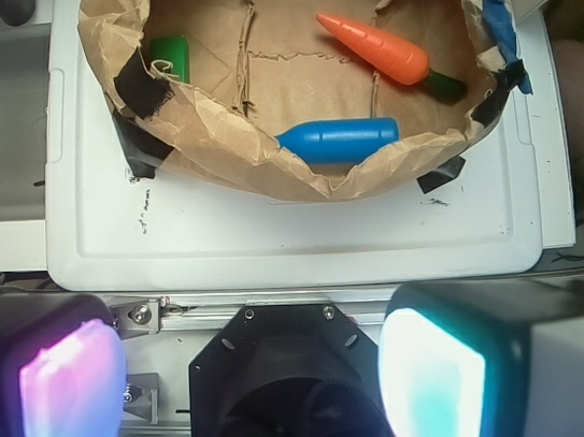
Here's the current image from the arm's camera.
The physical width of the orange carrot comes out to 2.5 centimeters.
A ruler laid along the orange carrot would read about 9.2 centimeters.
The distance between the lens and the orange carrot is 26.3 centimeters.
